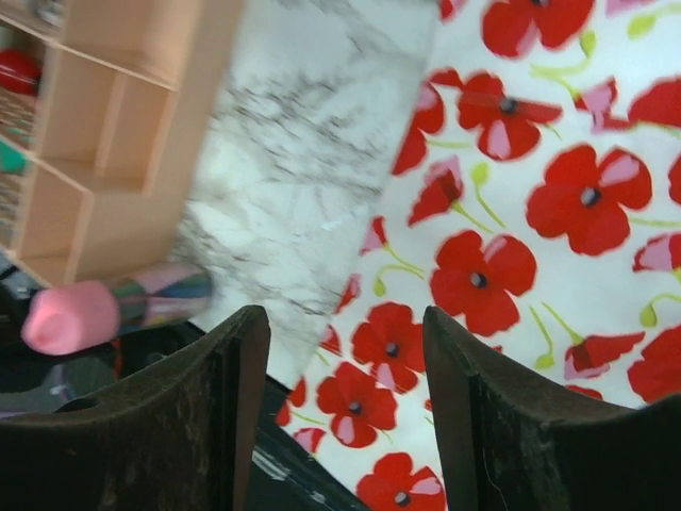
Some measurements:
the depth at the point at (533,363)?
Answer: 26.9 cm
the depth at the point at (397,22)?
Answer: 29.8 cm
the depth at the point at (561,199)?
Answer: 25.9 cm
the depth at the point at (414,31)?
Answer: 29.3 cm
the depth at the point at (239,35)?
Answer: 35.1 cm
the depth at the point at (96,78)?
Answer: 33.5 cm
